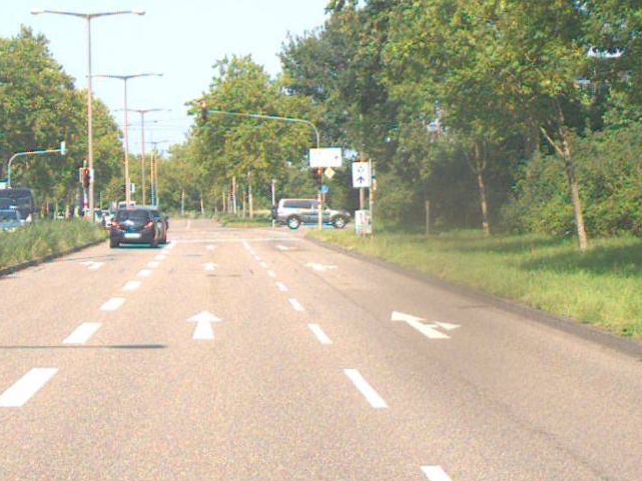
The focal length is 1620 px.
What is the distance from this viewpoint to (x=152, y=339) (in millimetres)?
18819

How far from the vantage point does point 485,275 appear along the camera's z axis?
2869 cm

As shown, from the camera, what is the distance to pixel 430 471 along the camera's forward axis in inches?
369

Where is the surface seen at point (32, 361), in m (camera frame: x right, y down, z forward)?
(-2.89, 1.15, 16.12)

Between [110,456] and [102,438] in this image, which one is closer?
[110,456]

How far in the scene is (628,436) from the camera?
10.9 metres

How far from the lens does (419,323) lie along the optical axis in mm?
21580

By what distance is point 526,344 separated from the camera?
720 inches

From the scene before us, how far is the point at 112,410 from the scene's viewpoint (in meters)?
12.3

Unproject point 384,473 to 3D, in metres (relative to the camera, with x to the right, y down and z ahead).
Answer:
(0.37, 1.30, 9.51)

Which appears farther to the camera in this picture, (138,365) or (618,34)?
(618,34)

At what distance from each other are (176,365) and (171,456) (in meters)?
5.84

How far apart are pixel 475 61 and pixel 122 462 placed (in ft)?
91.3

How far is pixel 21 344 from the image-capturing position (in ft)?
59.1

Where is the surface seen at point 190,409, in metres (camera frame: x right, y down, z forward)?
(-1.00, 1.24, 12.45)

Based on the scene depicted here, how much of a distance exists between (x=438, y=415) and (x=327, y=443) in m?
1.66

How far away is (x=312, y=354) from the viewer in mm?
17155

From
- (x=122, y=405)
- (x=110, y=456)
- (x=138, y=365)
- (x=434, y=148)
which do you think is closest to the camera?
(x=110, y=456)

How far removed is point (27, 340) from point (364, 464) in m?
9.59

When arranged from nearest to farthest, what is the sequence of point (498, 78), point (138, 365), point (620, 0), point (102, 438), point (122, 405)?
point (102, 438)
point (122, 405)
point (138, 365)
point (620, 0)
point (498, 78)

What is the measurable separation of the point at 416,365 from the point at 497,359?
102 centimetres

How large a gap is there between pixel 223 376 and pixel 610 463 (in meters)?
5.73

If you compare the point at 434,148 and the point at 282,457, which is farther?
the point at 434,148
